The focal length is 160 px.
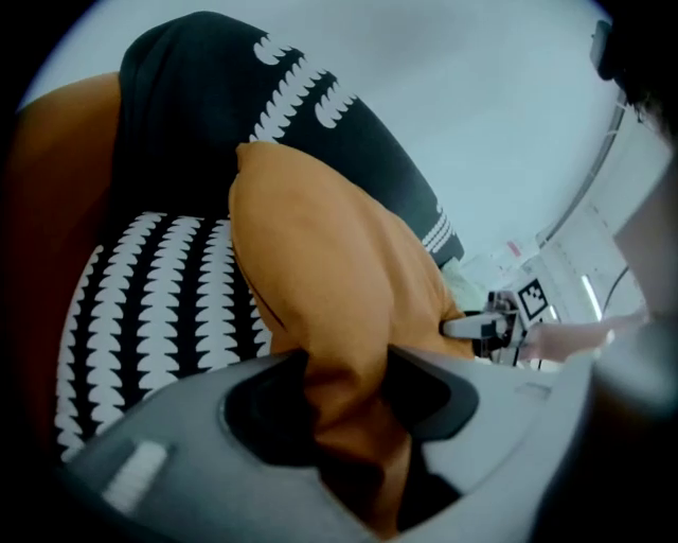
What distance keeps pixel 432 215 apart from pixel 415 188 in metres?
0.18

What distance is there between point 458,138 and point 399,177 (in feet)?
0.96

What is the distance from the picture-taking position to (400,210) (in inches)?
18.50

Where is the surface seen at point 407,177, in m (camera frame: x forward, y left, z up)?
(0.405, -0.177, 0.268)

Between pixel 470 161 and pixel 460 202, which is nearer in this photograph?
pixel 470 161

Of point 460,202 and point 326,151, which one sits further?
point 460,202

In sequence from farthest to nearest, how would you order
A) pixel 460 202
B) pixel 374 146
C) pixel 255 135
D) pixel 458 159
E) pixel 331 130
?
1. pixel 460 202
2. pixel 458 159
3. pixel 374 146
4. pixel 331 130
5. pixel 255 135

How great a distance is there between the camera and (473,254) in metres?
1.38

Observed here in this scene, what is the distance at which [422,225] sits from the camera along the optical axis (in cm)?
56.8

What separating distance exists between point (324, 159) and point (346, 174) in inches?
2.44

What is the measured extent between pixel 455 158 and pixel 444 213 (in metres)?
0.23

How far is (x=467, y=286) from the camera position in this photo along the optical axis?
83.0 centimetres

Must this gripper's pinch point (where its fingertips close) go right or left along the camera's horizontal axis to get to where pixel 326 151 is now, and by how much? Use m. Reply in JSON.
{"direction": "left", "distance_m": 0.046}

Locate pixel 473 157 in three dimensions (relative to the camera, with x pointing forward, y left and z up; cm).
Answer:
(44.8, -50.0, 44.6)

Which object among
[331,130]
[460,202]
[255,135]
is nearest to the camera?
[255,135]

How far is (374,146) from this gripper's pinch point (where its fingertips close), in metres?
0.40

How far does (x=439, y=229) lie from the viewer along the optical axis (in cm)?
65.1

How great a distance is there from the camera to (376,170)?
0.35 metres

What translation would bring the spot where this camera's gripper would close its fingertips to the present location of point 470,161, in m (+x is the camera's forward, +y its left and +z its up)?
(0.354, -0.490, 0.488)

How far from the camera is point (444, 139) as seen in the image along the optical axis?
37.9 cm

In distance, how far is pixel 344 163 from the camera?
30.8cm

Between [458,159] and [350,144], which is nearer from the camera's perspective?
[350,144]

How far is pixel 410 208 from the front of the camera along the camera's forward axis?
486 millimetres

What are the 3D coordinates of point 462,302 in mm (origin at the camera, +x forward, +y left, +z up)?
(784, -663, -182)

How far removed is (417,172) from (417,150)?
79 millimetres

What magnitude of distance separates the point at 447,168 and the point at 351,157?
432mm
